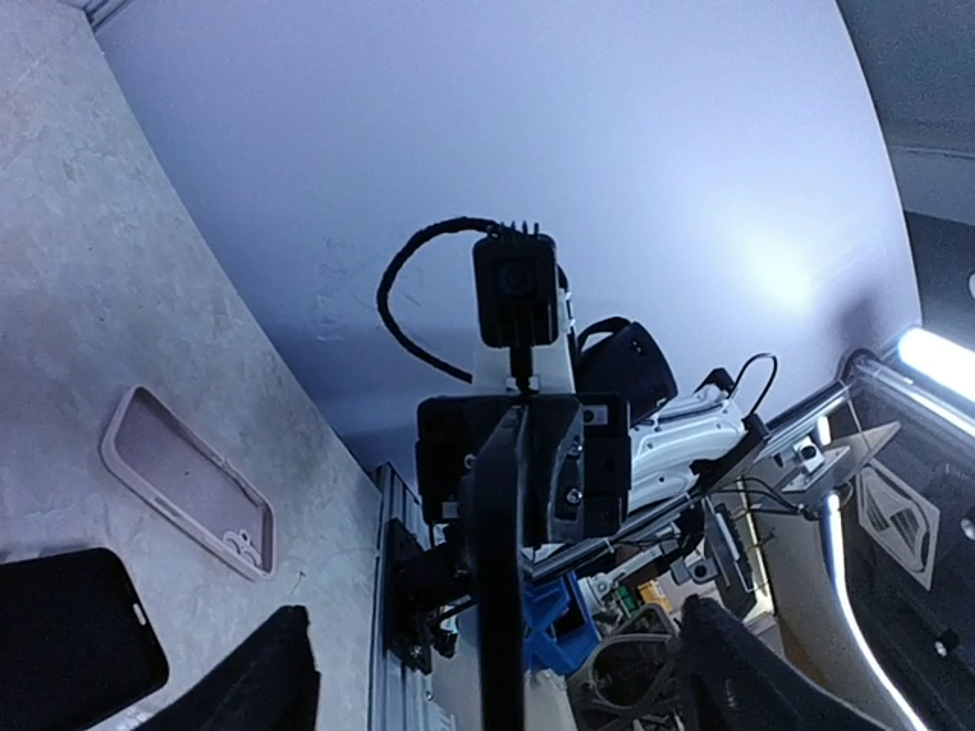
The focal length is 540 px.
(1) Before grasping the black phone, what lateral and vertical alignment move is needed? Round it.
Solution: left by 18 cm, down by 10 cm
